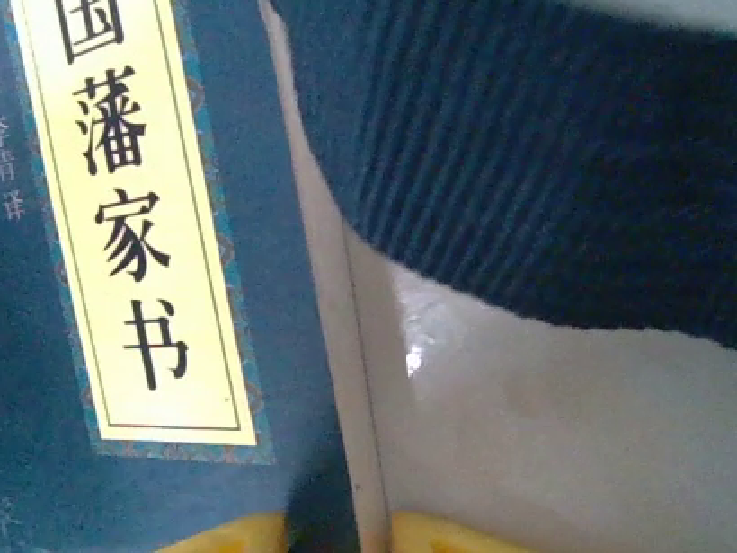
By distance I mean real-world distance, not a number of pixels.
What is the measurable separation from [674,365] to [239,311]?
0.162 feet

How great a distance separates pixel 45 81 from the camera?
0.097 meters

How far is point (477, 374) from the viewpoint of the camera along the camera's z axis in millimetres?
81

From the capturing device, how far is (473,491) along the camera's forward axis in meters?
0.084

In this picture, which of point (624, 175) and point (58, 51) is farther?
point (58, 51)

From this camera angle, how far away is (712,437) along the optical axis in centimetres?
7.2

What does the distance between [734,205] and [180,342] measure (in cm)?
6.6

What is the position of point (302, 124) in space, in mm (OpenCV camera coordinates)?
(-8, -17, 81)

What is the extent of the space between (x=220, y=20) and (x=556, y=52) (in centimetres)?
3.9

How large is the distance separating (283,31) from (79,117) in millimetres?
34

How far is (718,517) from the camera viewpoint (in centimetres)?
7.3

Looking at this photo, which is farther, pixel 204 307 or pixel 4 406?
pixel 4 406

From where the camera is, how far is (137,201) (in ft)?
0.304

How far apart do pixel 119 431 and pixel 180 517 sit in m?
0.015

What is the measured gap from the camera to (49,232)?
0.333 ft

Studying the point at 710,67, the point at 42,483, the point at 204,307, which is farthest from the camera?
the point at 42,483

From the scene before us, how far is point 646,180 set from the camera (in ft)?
0.226

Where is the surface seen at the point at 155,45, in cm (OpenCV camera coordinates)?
(-2.7, -2.9, 8.8)

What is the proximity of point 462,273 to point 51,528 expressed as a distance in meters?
0.083

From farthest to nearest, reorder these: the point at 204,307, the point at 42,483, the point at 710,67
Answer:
the point at 42,483 > the point at 204,307 > the point at 710,67

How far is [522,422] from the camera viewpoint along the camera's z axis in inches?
3.15

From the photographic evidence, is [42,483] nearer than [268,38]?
No

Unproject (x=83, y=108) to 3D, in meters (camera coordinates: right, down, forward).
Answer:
(-0.039, -0.023, 0.095)
